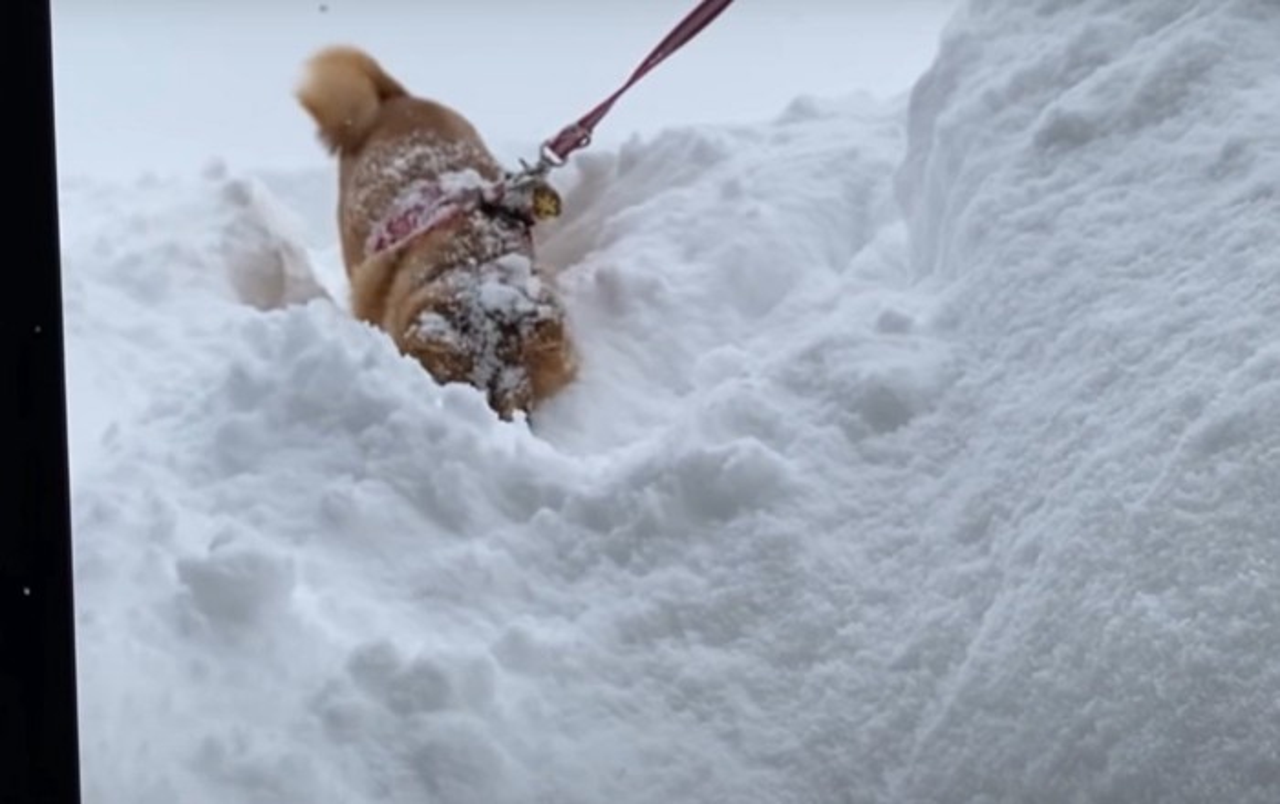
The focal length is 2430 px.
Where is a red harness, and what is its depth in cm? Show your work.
Pixel: (439, 212)
Edges: (370, 232), (516, 205)
Apparent span = √((516 - 370)² + (232 - 205)²) = 148 px
Real span ≈ 17.7 cm
Distance from the camera = focal length · real span / apparent span = 2430 · 17.7 / 148 = 290.6 cm
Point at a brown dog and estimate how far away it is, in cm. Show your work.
Pixel: (436, 236)
Edges: (322, 50), (534, 404)
Apparent span = √((534 - 322)² + (404 - 50)²) = 413 px
Real span ≈ 48.5 cm
Distance from the camera = focal length · real span / apparent span = 2430 · 48.5 / 413 = 285.4 cm
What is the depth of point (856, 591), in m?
2.00
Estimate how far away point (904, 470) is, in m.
2.07
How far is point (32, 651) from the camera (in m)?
1.70
